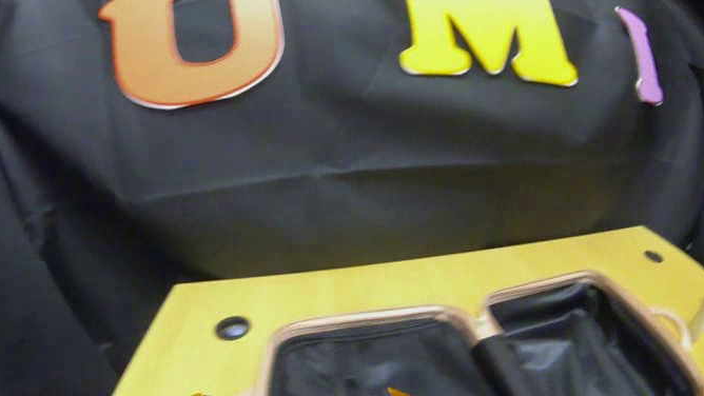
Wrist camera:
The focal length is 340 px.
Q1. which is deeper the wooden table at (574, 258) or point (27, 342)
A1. the wooden table at (574, 258)

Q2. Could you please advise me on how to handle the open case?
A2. Grip it gently by its rim

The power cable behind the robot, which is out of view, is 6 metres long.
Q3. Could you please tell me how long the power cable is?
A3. 6 metres

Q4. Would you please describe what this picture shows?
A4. A light wooden table holds an open black-lined case with a pinkish-tan rim, in front of a black cloth backdrop with colourful letters on it.

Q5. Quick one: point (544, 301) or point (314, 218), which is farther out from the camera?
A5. point (314, 218)

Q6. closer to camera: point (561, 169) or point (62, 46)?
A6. point (62, 46)

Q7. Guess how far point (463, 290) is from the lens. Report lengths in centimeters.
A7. 47.6 cm

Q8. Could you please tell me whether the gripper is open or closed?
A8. It can't be clearly seen

